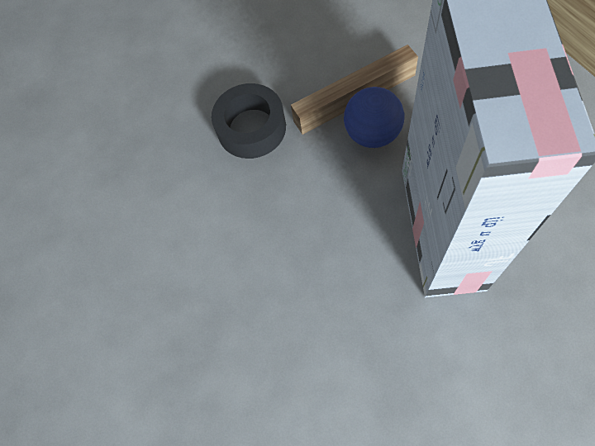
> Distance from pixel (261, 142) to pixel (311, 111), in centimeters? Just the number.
4.0
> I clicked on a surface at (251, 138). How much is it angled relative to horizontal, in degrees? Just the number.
1
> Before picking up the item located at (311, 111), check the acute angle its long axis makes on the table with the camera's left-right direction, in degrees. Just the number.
29
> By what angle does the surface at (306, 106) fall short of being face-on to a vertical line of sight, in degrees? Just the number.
0
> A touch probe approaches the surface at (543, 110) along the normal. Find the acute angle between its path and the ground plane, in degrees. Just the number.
90
